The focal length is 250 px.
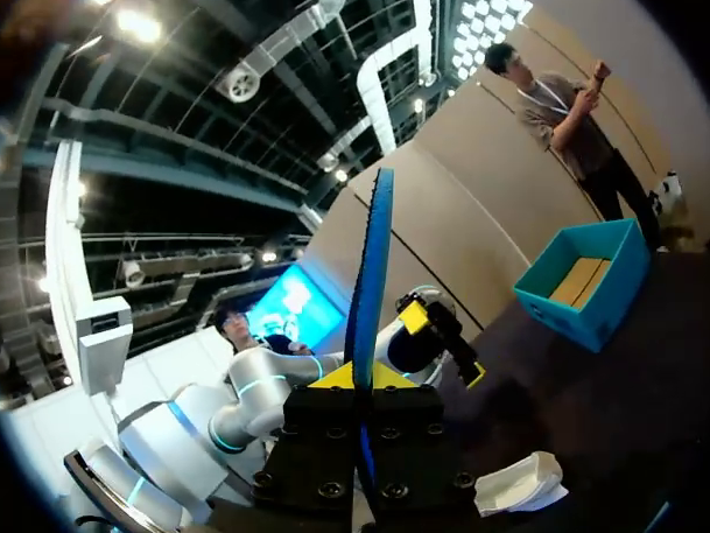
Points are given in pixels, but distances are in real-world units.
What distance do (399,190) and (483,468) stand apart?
1712 mm

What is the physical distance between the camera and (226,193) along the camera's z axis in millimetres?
4314

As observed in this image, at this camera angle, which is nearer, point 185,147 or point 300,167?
point 185,147

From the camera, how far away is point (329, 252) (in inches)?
79.80

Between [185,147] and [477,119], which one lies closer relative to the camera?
[477,119]

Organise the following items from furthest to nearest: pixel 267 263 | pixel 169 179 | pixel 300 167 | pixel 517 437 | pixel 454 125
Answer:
pixel 267 263 > pixel 300 167 > pixel 169 179 > pixel 454 125 > pixel 517 437

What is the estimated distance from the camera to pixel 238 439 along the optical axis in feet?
1.489

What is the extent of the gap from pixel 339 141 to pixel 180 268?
185.50 inches

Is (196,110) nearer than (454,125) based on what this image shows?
No

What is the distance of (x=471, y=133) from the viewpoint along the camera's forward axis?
1.572 m

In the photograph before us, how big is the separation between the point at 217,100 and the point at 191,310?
5.137 m

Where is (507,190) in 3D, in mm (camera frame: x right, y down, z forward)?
(1186, -603, 1589)

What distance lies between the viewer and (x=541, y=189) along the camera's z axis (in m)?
1.425

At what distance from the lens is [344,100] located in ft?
15.392

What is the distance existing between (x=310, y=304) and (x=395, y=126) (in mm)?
5376

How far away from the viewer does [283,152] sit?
5073 mm

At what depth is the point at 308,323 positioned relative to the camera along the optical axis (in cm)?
202.9

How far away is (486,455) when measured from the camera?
0.369 m

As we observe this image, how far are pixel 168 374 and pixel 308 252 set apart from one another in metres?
2.533

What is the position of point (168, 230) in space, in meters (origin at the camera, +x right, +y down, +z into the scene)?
(-3.741, -0.742, 3.847)

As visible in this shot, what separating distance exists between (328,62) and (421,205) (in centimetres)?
399.9

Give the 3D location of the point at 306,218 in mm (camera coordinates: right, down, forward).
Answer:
(-1266, -1234, 6183)

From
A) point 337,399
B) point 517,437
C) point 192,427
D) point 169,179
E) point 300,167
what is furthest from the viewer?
point 300,167
